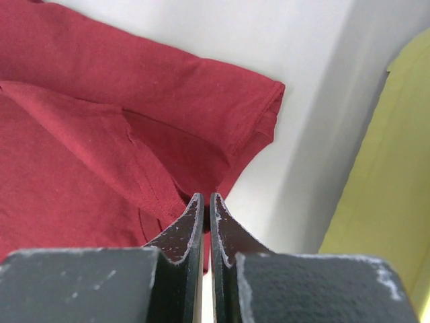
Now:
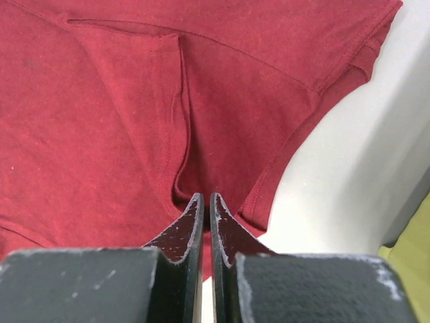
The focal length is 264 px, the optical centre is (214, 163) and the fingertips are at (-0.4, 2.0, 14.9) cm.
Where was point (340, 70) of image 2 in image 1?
[248, 136]
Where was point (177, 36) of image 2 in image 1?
[119, 106]
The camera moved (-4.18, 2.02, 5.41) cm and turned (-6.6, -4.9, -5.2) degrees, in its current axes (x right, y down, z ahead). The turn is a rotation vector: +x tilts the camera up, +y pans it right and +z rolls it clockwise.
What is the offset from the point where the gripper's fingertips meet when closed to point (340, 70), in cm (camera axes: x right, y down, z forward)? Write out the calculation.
Same point in image 1: (248, 136)
Lens distortion: small
Without the rotation = (248, 136) rotated by (6.6, 4.9, 5.2) degrees = (276, 109)
Parallax in x = 276 - 340 = -64 px
Pixels from centre = 276 - 214 = 62 px
Depth = (focal length * move right - pixels from centre * move ahead) / parallax = (264 * (-4.18) - 62 * 5.41) / (-64) = (-1103.52 - 335.42) / (-64) = -1438.94 / (-64) = 22.5 cm
Right of the camera: about 10.9 cm
Down from the camera: about -8.0 cm
Offset = (right, down, depth) - fingertips = (10.9, -8.0, 22.5) - (-0.4, 2.0, 14.9) = (11.3, -10.0, 7.6) cm
Would closing now pinch that exact spot? no
